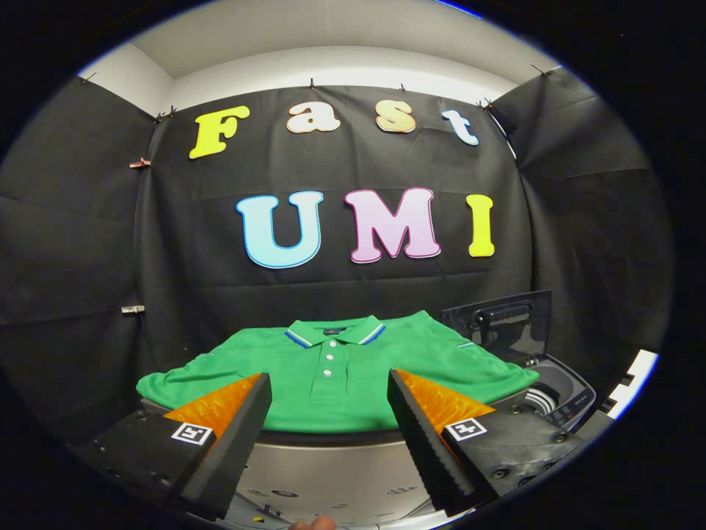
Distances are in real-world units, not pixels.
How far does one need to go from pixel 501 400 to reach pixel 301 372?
21.4 cm

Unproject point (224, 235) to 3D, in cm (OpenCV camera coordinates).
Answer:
(-49.4, -13.9, 83.7)

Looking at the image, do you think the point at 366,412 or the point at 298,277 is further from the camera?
the point at 298,277

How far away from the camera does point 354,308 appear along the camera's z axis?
2.963 ft

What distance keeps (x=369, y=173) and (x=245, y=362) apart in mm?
905

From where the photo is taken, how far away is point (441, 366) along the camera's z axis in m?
0.23

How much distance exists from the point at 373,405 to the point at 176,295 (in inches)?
38.16

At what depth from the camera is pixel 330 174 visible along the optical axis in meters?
0.91

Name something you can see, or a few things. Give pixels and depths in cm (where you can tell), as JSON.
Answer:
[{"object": "green polo shirt", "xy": [337, 368], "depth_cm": 24.9}, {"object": "washing machine", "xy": [562, 401]}]

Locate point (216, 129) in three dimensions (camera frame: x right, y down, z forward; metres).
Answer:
(-0.612, -0.750, 0.823)

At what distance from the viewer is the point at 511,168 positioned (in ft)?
3.29

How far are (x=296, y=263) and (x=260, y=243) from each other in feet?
0.53

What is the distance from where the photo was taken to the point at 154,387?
0.16 m

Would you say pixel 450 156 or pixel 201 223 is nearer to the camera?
pixel 201 223

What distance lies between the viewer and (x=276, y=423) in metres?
0.15

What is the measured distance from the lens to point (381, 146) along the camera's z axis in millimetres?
936

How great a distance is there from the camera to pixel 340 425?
0.15 meters

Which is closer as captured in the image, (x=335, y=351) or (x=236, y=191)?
(x=335, y=351)
